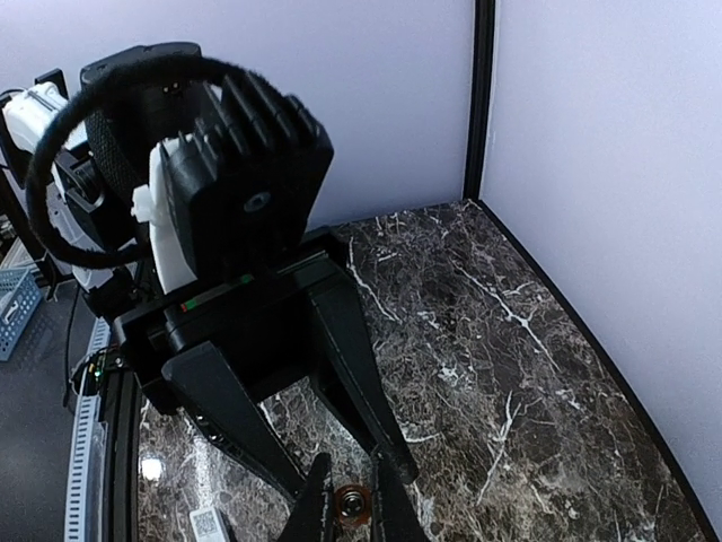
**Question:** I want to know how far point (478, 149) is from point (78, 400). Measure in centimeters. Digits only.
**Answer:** 93.3

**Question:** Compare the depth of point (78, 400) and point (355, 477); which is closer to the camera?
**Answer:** point (355, 477)

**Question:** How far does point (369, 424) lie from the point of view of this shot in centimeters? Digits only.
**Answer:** 12.7

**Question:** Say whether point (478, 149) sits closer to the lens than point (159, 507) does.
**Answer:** No

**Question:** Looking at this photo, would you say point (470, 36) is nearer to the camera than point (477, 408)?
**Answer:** No

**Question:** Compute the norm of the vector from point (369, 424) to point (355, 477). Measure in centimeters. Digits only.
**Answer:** 36.0

